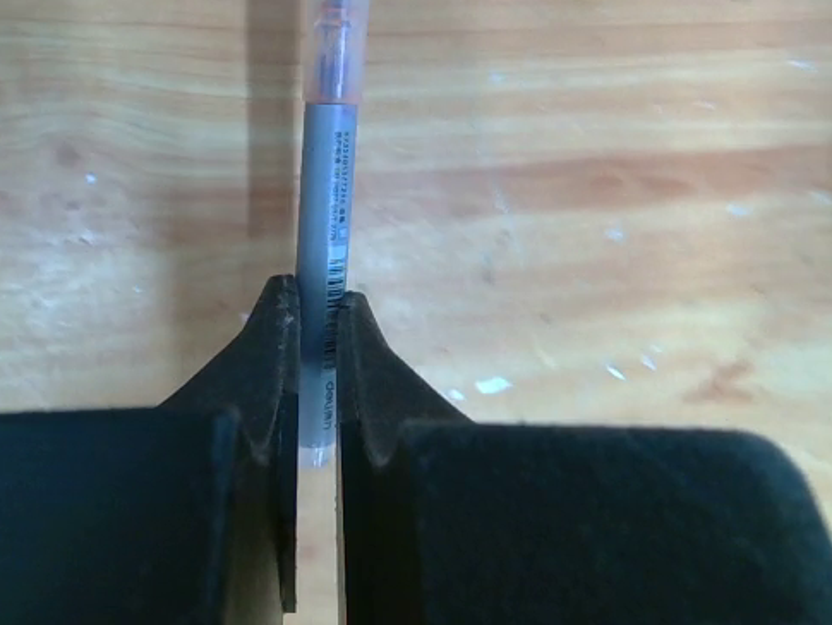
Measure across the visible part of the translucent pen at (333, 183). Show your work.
True span ≈ 1.1 cm
Edge pixels: (301, 181), (353, 185)
Span in pixels = sqrt((353 - 301)^2 + (185 - 181)^2) = 52 px
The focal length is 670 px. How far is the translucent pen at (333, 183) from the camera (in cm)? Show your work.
Distance from the camera = focal length * true span / span in pixels = 670 * 1.1 / 52 = 14.2 cm
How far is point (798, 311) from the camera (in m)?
0.203
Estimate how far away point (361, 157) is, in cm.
17.0
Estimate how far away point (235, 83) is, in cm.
16.2
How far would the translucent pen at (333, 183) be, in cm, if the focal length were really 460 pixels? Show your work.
Distance from the camera = focal length * true span / span in pixels = 460 * 1.1 / 52 = 9.7 cm
